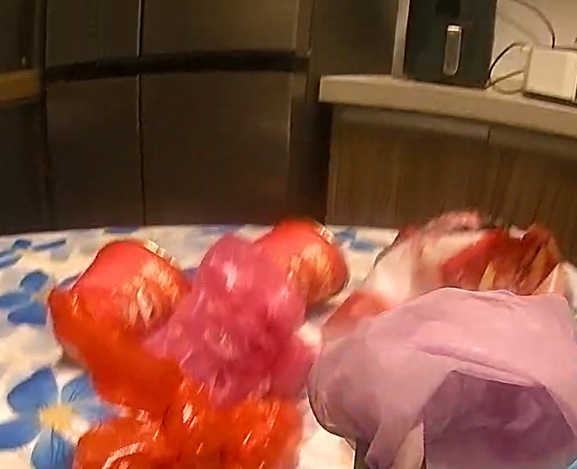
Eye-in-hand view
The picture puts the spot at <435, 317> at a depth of 11.2 centimetres.
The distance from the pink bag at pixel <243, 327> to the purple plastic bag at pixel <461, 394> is 17.9 centimetres.
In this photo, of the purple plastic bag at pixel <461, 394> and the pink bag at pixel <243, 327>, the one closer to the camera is the purple plastic bag.
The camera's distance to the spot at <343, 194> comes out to 109.2 centimetres.
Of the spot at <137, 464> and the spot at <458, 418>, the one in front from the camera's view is the spot at <458, 418>.
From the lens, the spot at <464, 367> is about 9.9 centimetres away.
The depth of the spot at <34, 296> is 40.6 centimetres.
